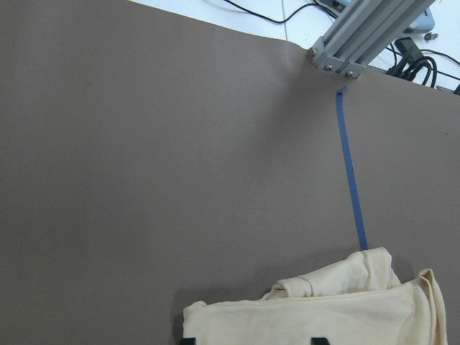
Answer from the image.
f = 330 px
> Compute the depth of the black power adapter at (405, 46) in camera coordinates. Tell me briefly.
Looks like 0.691 m.
